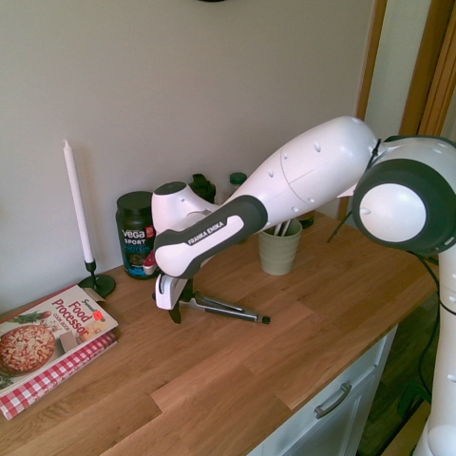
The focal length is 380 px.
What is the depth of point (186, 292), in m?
0.982
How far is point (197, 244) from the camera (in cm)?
63.9
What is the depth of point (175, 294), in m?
0.837
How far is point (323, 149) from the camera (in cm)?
50.2
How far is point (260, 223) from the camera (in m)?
0.575
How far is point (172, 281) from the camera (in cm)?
81.0
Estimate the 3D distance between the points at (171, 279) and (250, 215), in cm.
30.3
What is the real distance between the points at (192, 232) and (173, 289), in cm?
23.0
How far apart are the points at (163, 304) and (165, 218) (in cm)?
19.1
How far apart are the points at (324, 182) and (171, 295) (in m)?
0.432
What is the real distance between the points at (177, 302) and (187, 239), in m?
0.281
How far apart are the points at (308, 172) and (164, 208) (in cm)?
32.6
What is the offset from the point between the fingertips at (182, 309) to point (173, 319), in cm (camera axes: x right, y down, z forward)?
-2.1, 1.6, -4.3
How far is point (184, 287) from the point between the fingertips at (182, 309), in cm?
5.5
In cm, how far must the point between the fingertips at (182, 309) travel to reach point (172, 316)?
5.6
